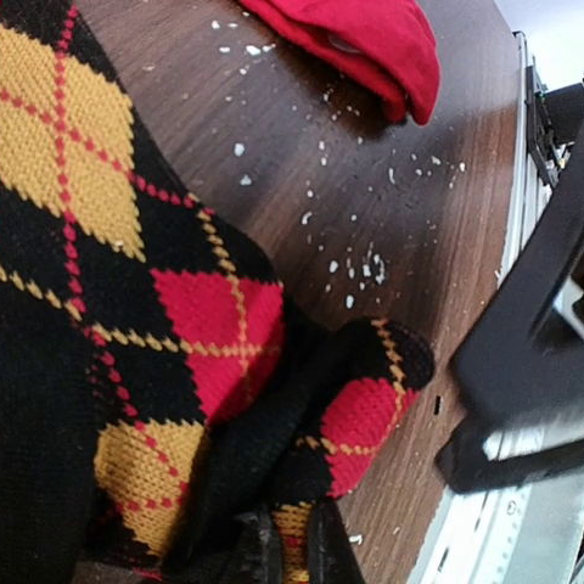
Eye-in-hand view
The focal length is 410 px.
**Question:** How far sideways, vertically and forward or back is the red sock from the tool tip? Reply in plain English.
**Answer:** Should be 3.2 centimeters to the right, 12.2 centimeters up and 10.2 centimeters forward.

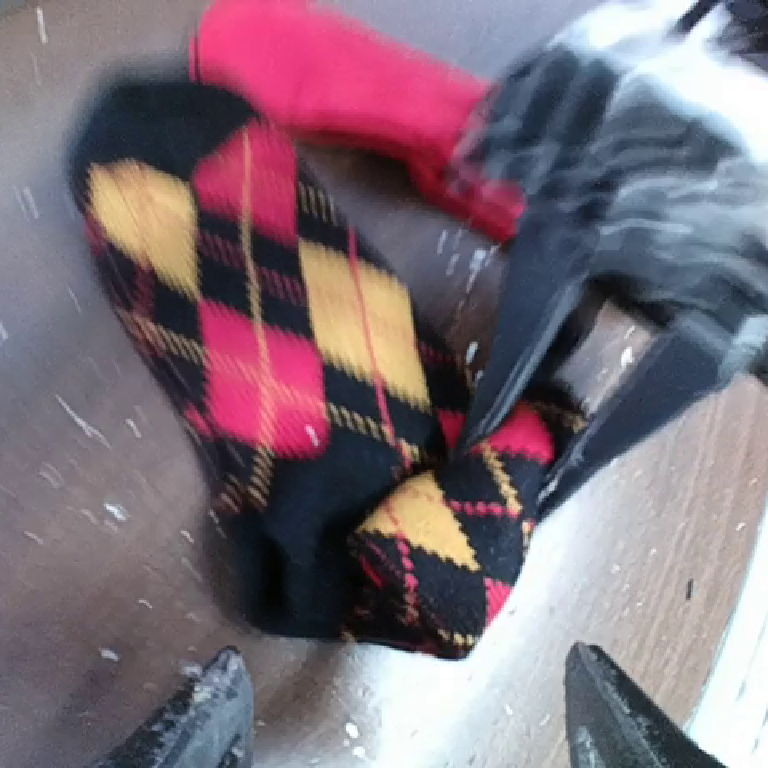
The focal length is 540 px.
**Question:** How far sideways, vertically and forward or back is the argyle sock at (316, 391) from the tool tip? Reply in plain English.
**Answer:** Should be 2.6 centimeters to the left, 2.7 centimeters up and 7.1 centimeters forward.

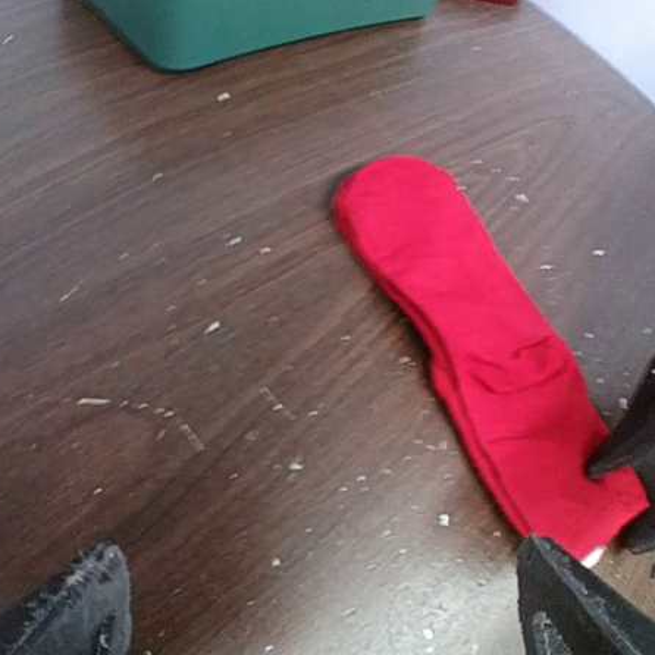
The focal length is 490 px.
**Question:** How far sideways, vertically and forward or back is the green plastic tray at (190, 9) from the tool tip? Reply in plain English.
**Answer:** Should be 7.8 centimeters to the left, 14.5 centimeters up and 22.7 centimeters forward.

